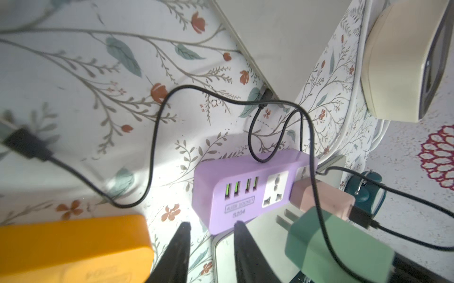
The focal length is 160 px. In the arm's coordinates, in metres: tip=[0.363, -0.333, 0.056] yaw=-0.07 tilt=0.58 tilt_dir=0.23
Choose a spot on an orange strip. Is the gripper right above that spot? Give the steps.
Orange strip: pixel (73, 244)
Going straight down, the gripper lands at: (187, 190)
Error right in the image ≈ -0.070 m
Error up in the image ≈ 0.002 m
Image right, in the arm's axes = (cos(yaw), sin(yaw)) = (cos(-0.07), sin(-0.07)) = (0.998, -0.070)
Image up, in the arm's axes = (-sin(yaw), cos(yaw)) = (0.070, 0.998)
Move = error right * image right + error up * image up = -0.070 * (0.998, -0.070) + 0.002 * (0.070, 0.998) = (-0.070, 0.007) m
New position = tip + move = (0.363, -0.333) + (-0.070, 0.007) = (0.293, -0.326) m
Length of the move = sqrt((-0.070)^2 + 0.007^2) = 0.070 m
Lined up (within 0.02 m)? 0.070 >= 0.02, so no
